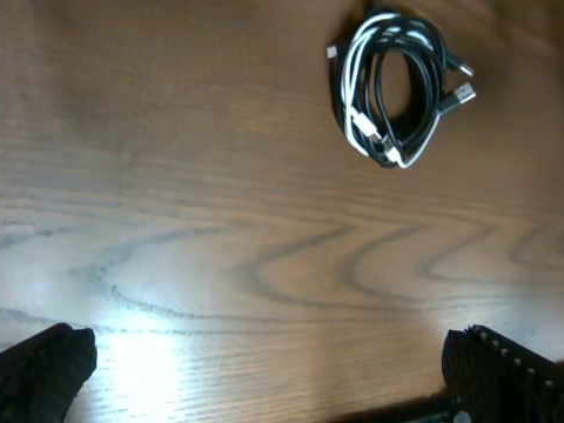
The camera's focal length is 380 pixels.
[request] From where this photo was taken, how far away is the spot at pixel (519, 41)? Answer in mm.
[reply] 382 mm
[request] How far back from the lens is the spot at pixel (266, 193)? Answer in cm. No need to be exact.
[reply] 30 cm
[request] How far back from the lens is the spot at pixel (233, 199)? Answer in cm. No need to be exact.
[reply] 28 cm
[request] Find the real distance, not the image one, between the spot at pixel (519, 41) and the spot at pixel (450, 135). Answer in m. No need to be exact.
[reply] 0.12 m
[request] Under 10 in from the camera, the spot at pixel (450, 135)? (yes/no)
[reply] no
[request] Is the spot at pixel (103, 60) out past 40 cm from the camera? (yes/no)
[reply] no
